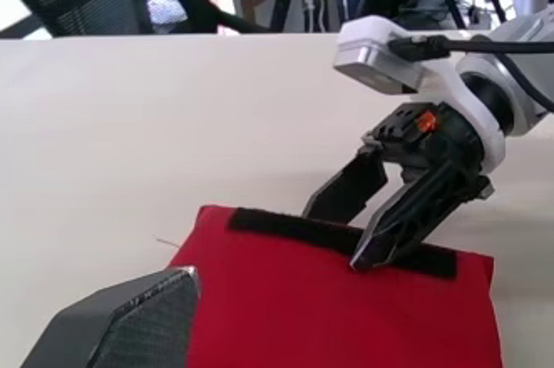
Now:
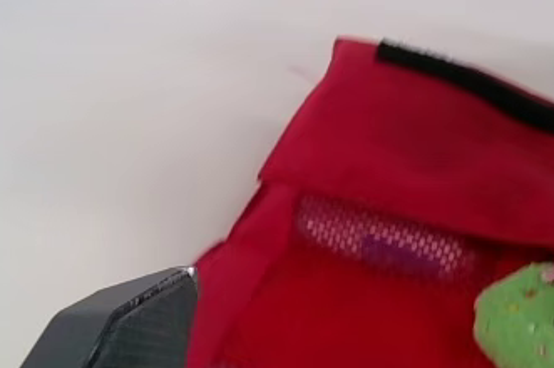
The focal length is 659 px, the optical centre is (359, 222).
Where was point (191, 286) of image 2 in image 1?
on the gripper
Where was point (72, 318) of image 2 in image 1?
on the gripper
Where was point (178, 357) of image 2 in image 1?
on the gripper
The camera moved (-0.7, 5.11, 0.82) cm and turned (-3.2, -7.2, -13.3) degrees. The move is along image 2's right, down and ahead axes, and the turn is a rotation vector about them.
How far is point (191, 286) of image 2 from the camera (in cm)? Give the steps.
Same point in image 1: it moves with the camera, so can't triangulate
Estimated depth ~ 9.8 cm
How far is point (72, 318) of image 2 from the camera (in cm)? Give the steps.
Same point in image 1: it moves with the camera, so can't triangulate
Estimated depth ~ 7.6 cm
